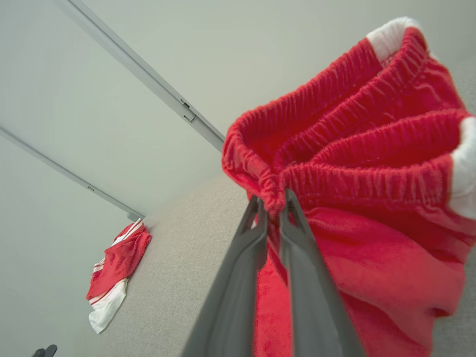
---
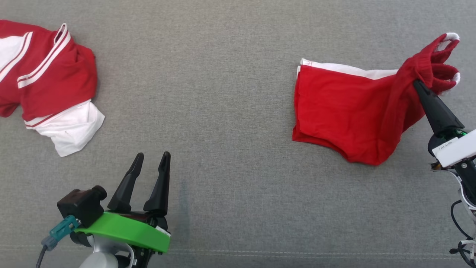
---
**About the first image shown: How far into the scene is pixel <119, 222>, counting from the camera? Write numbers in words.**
One hundred thirty-eight centimetres

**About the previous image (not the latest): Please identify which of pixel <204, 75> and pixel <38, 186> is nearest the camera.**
Pixel <204, 75>

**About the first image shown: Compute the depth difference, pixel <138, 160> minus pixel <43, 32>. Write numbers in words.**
Thirty-seven centimetres

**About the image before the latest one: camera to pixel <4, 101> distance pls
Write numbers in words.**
Ninety centimetres

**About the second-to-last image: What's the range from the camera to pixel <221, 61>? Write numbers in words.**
Sixty-one centimetres

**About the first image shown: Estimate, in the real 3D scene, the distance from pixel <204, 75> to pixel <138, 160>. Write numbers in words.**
Fifty-three centimetres

